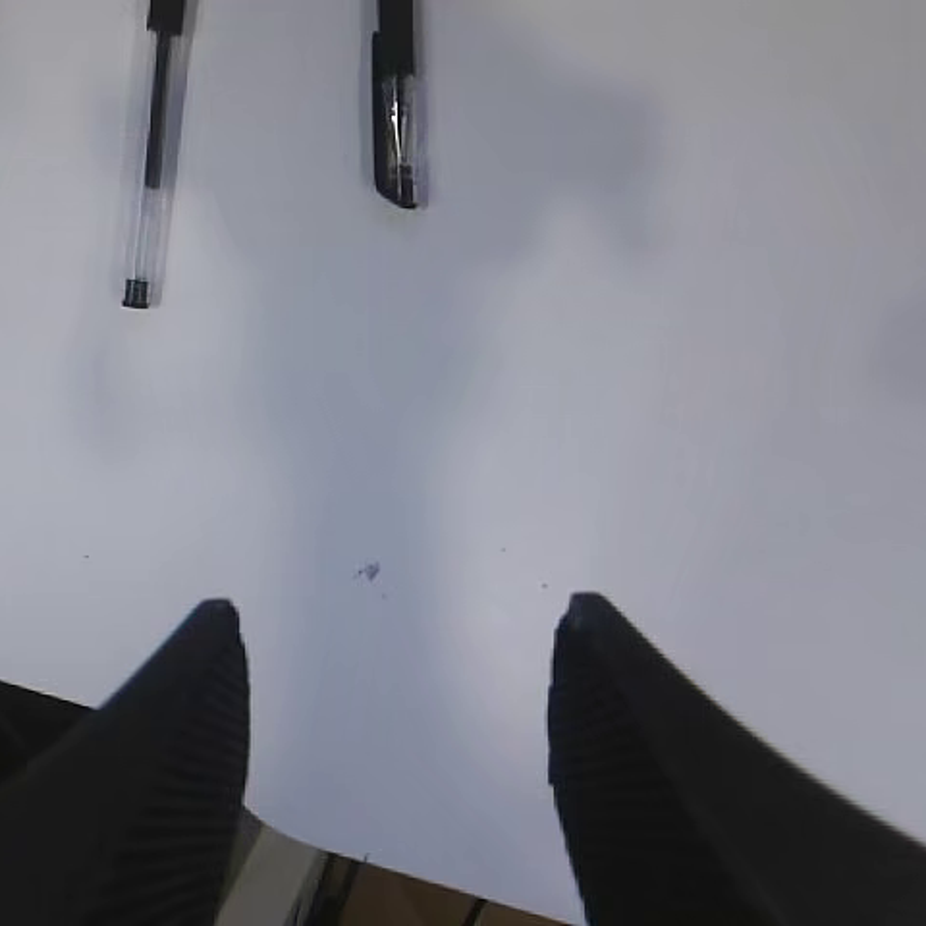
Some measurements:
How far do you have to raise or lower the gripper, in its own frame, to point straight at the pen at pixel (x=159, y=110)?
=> up 4.1 cm
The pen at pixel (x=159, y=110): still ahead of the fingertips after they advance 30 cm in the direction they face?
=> nope
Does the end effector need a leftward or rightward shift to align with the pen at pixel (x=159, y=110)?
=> left
